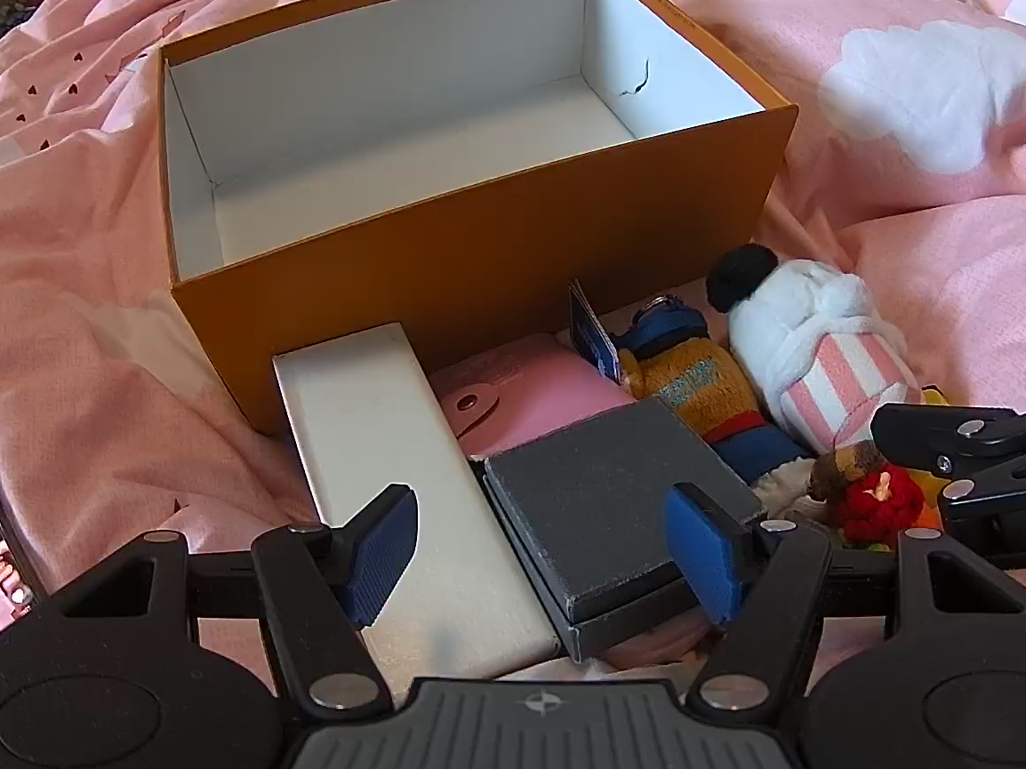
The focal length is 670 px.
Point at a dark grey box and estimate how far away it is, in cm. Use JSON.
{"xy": [611, 502], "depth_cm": 21.6}
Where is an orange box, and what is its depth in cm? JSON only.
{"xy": [449, 243], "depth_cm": 26.9}
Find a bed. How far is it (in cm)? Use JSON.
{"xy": [938, 100], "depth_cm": 33.0}
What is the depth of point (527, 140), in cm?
44.0
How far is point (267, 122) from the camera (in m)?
0.401
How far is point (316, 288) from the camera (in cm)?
25.6
